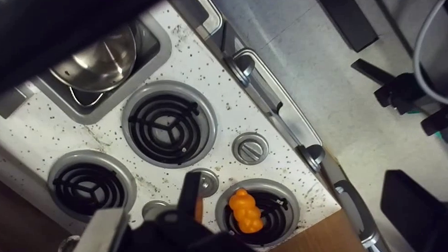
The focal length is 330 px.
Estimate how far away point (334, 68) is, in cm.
104.5
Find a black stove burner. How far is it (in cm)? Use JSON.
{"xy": [165, 129], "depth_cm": 48.0}
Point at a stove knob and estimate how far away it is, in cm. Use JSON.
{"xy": [249, 144], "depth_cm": 49.0}
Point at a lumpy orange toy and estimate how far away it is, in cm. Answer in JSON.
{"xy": [242, 201], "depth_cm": 49.9}
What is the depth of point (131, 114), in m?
0.470
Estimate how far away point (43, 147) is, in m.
0.499
